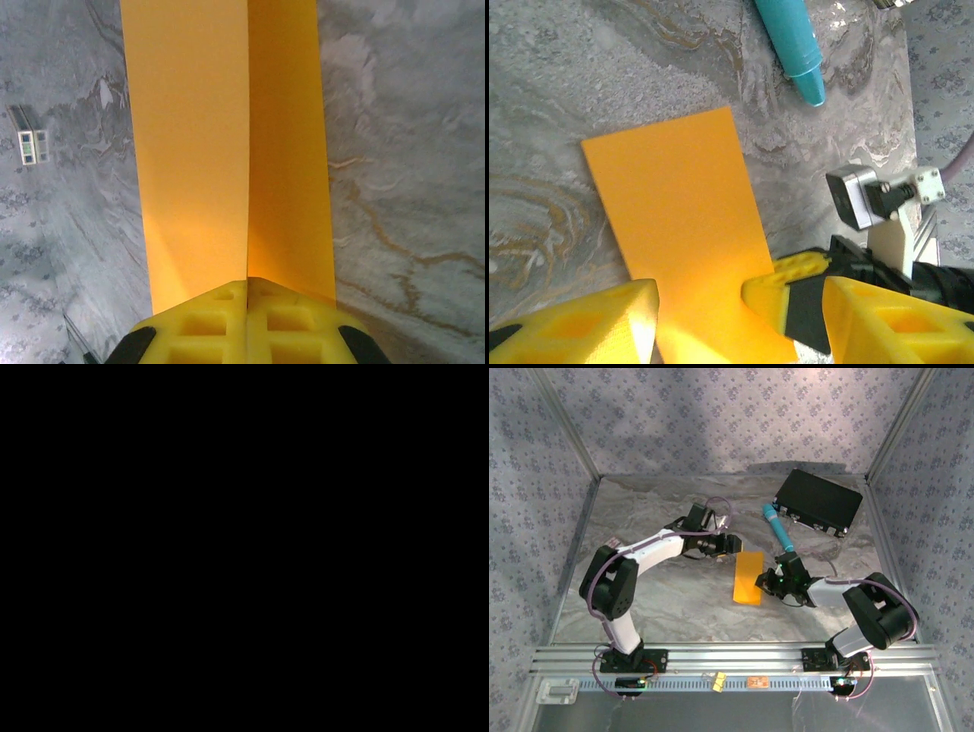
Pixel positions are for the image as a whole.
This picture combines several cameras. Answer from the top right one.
please estimate depth for the paper at pixel <678, 197>
Answer in a sentence. -> Measured from the camera, the paper at pixel <678, 197> is 18.3 centimetres away.
What distance is the spot at pixel <869, 162> from the camera at? Answer in a sentence. -> The spot at pixel <869, 162> lies at roughly 39.2 centimetres from the camera.
How far do you reckon the spot at pixel <627, 34> is from the paper at pixel <678, 197>? Answer in a sentence. -> Measured point to point, the spot at pixel <627, 34> and the paper at pixel <678, 197> are 9.7 centimetres apart.
How much extra depth does the spot at pixel <658, 48> have over the spot at pixel <580, 278>? Answer in a sentence. -> The spot at pixel <658, 48> is more remote from the camera than the spot at pixel <580, 278> by 2.4 centimetres.
